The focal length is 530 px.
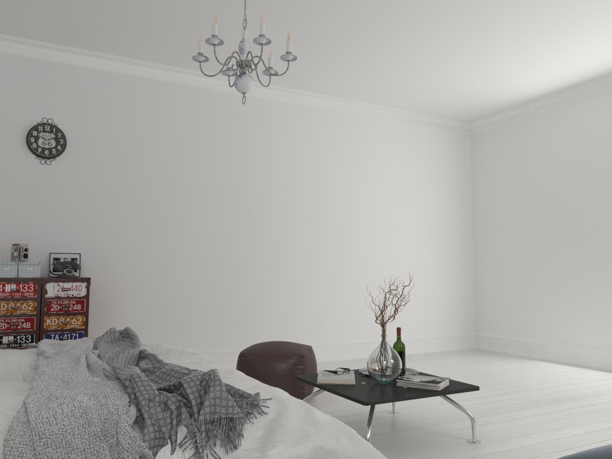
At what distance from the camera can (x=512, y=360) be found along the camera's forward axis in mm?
6015

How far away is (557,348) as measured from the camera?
234 inches

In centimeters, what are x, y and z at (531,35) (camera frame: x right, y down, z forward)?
(194, -167, 458)

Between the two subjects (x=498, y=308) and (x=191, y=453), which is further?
(x=498, y=308)

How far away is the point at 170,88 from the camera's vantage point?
17.5 feet

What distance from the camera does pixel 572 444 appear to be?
3032 mm

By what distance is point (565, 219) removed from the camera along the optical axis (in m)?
5.93

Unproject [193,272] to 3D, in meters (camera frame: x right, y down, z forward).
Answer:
(-1.13, 0.43, 5.30)

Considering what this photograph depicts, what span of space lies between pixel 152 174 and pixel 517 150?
4368mm

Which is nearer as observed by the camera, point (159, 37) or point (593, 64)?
point (159, 37)

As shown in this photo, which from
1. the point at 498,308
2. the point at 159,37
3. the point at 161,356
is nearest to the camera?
the point at 161,356

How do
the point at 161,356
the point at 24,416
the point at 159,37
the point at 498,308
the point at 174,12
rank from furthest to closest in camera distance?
the point at 498,308, the point at 159,37, the point at 174,12, the point at 161,356, the point at 24,416

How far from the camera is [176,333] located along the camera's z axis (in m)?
5.18

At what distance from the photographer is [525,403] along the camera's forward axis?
13.2 feet

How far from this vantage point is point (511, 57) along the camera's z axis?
16.5 ft

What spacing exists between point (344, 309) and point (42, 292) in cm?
316

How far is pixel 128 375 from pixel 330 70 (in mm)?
4242

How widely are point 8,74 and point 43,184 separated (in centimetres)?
100

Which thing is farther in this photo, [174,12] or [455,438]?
[174,12]

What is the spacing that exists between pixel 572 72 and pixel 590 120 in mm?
632

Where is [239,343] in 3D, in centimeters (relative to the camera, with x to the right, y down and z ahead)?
(-69, 118, 548)

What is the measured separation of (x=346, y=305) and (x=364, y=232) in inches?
35.3

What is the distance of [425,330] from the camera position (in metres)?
6.65
